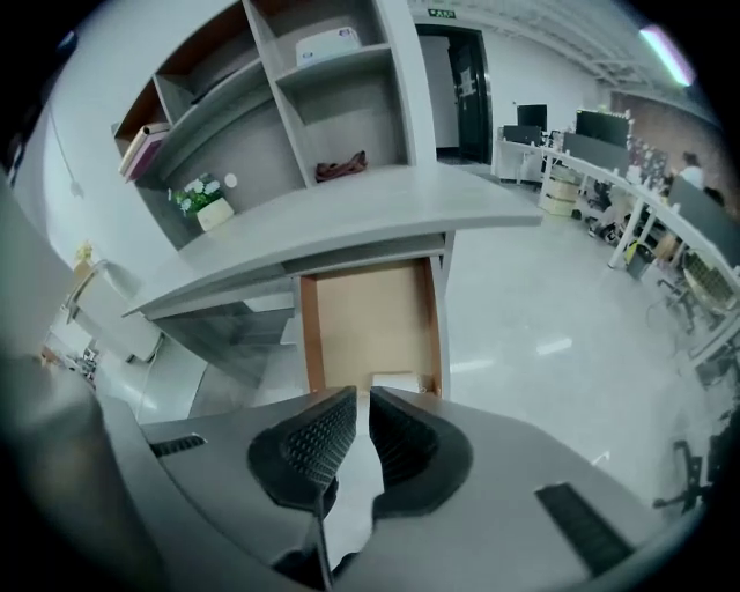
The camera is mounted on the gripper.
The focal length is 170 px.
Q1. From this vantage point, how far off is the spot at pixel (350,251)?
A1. 19.5 centimetres

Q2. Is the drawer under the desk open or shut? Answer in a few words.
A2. It is open.

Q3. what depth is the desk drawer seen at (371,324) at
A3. 25.6 centimetres

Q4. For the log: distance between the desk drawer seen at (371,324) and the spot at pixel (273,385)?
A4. 86.7 centimetres

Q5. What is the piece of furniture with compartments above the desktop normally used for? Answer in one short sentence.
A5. It is used for storing and displaying things such as books and ornaments.

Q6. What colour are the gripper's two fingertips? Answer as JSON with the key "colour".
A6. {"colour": "black"}

